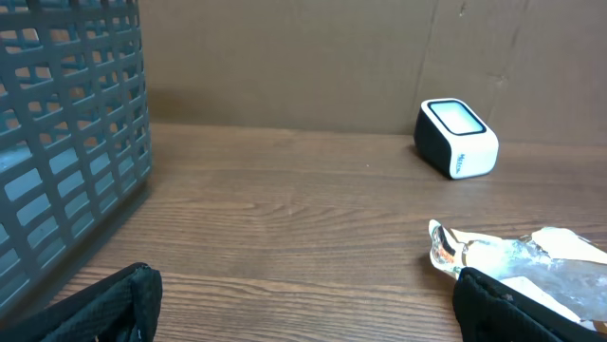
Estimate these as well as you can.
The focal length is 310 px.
What's the fingertip-to-target distance if the target is the basket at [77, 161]?
Options: 82.0 cm | 26.0 cm | 46.2 cm | 14.6 cm
26.0 cm
